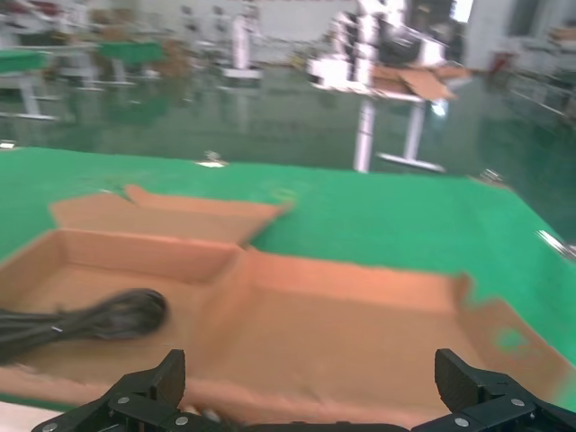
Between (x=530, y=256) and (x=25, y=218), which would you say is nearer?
(x=530, y=256)

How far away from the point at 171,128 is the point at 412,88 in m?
2.528

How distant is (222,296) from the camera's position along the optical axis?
1.040 ft

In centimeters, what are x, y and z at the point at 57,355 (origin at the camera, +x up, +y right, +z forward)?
(-12.8, -21.5, 32.2)

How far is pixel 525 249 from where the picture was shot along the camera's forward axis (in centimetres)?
48.6

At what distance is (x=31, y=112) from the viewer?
12.141 feet

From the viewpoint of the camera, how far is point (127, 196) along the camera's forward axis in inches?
25.20

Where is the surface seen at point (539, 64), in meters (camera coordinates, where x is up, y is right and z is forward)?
(1.774, 2.880, 4.020)

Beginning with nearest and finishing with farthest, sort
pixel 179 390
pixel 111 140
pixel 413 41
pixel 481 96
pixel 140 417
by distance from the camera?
pixel 140 417 → pixel 179 390 → pixel 413 41 → pixel 111 140 → pixel 481 96

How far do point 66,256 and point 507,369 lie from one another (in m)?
0.494

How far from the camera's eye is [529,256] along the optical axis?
472 millimetres

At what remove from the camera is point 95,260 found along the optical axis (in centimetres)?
44.4

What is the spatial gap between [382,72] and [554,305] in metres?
1.529

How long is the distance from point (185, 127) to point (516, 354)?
3.555 m

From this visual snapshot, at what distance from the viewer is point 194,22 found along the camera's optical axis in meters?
4.921

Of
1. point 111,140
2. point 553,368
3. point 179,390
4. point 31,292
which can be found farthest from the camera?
point 111,140

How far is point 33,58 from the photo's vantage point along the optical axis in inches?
152.39

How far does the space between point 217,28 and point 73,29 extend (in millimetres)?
1859

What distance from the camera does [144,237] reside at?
41.7 centimetres

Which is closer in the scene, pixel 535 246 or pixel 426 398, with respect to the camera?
pixel 426 398

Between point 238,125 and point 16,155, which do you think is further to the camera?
point 238,125

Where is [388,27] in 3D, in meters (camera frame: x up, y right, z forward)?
(0.891, 0.460, 1.635)

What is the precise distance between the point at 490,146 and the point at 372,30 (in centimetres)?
195.6
